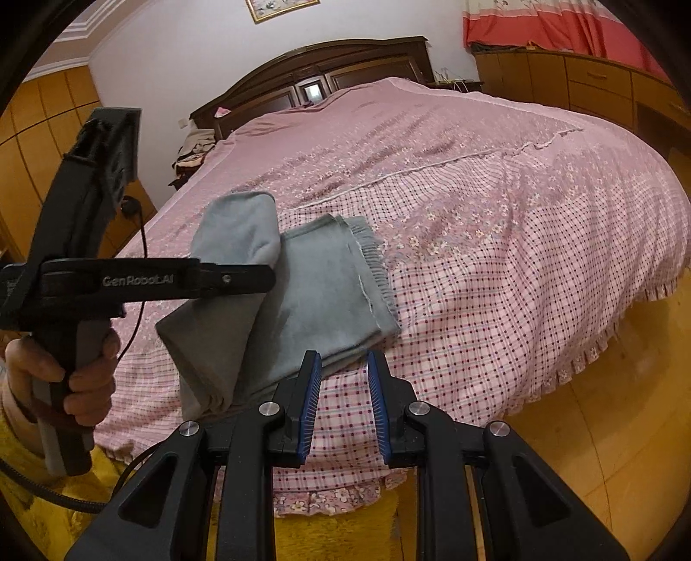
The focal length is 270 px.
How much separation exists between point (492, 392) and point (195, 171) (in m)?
2.224

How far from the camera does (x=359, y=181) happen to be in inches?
13.80

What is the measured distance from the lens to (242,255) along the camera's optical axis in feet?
0.705

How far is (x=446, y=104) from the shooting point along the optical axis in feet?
2.104

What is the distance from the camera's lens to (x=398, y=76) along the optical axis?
1641 mm

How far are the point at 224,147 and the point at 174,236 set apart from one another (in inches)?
58.25

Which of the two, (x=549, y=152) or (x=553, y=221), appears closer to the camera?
(x=553, y=221)

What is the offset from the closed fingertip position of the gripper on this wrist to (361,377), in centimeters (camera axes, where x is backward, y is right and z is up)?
(-4.1, 1.0, -2.2)

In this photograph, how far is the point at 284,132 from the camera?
47.52 inches

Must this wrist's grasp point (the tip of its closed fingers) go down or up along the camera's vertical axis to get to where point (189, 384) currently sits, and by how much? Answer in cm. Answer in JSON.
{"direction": "down", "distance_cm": 2.8}

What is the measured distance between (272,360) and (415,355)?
102 millimetres

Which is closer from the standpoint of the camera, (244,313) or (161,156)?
(244,313)

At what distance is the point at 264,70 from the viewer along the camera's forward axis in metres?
1.581

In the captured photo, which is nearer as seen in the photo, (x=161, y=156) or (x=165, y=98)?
(x=165, y=98)

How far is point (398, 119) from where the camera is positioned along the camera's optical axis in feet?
1.807

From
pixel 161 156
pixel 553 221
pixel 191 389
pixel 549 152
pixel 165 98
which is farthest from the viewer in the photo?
pixel 161 156

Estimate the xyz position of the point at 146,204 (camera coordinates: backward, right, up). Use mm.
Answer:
(-2150, -2113, 913)

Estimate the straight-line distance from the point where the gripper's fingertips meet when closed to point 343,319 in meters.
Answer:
0.058

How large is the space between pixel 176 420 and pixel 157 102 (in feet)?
9.421

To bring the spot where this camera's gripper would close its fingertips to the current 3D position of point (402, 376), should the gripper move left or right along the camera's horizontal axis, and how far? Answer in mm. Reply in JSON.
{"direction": "right", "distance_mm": 37}

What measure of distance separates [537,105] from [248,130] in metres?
1.723

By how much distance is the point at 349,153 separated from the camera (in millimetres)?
443

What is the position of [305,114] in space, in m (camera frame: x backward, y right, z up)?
(-1.476, -0.260, 1.162)

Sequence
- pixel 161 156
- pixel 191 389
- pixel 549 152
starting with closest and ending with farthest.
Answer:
1. pixel 191 389
2. pixel 549 152
3. pixel 161 156

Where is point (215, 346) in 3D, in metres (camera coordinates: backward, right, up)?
(-0.161, -0.087, -0.038)

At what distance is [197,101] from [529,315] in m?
2.724

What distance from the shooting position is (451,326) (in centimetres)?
18.5
